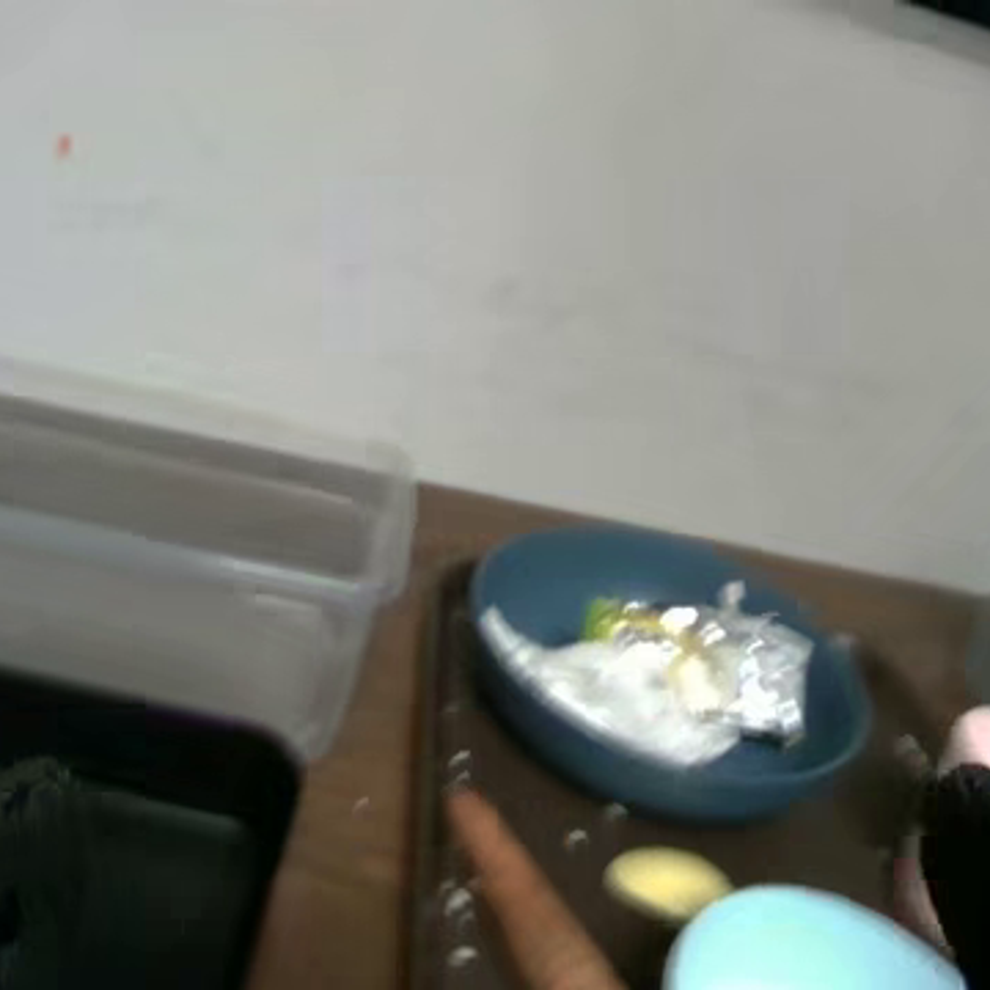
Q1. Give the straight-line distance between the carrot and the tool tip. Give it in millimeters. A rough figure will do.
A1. About 253 mm from the carrot.

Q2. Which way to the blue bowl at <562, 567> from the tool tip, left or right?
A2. Pretty sure it's right.

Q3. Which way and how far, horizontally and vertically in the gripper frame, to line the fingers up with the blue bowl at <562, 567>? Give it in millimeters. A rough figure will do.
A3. Go 33 mm right and 188 mm down.

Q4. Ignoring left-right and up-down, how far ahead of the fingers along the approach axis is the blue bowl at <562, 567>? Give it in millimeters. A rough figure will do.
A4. 369 mm or so.

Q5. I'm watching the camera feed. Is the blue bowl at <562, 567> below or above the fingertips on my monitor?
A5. The blue bowl at <562, 567> appears above the fingertips in the photo.

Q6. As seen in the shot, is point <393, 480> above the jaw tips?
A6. Yes.

